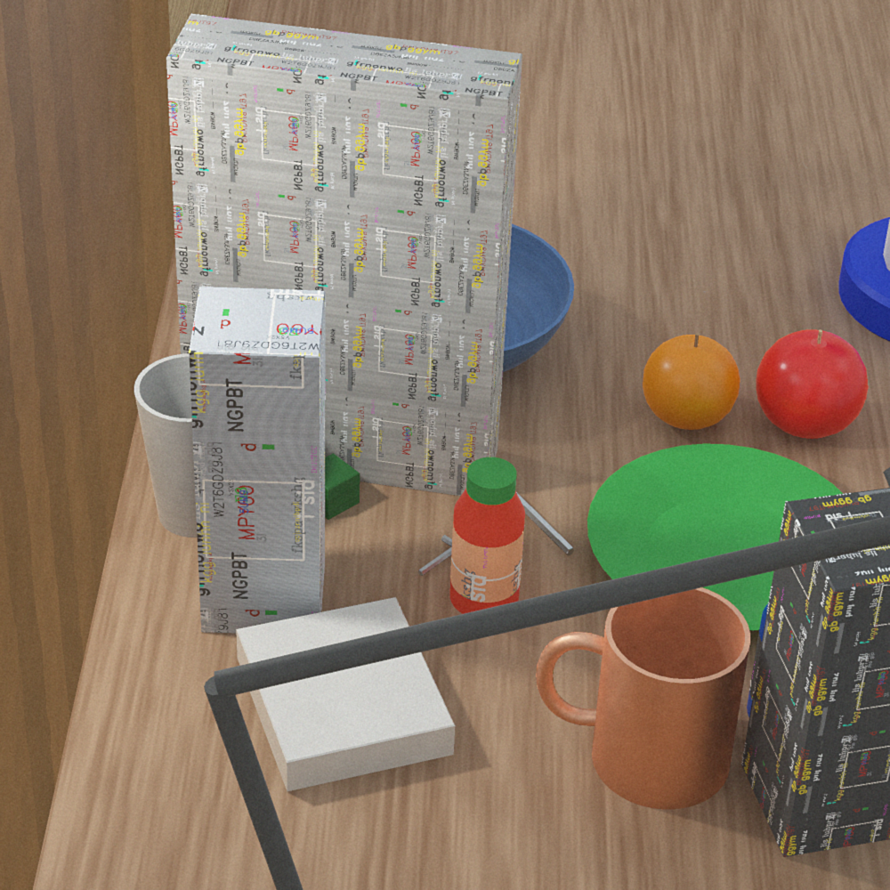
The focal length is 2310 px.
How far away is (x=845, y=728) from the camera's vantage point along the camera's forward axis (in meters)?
1.240

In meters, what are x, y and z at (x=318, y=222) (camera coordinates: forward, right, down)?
(1.416, -0.078, -0.136)

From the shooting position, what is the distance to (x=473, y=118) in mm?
1350

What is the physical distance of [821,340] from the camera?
5.132ft

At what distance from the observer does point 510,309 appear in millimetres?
1681

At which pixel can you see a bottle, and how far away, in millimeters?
(487, 538), 1398 millimeters

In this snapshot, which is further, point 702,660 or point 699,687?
point 702,660

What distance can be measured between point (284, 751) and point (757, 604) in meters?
0.328

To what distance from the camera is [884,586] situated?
3.860ft

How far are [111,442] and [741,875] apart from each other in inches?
55.05

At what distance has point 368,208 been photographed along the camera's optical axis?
1403 millimetres

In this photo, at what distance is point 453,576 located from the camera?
143.7 centimetres

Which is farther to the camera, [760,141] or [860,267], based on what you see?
[760,141]

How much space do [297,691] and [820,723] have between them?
0.310 metres

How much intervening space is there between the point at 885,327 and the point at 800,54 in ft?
1.376

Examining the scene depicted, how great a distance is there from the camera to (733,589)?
1.465m

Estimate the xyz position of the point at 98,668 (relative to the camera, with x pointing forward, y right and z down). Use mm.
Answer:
(1396, -209, 135)

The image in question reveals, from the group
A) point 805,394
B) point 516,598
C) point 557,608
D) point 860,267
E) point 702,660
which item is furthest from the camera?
point 860,267
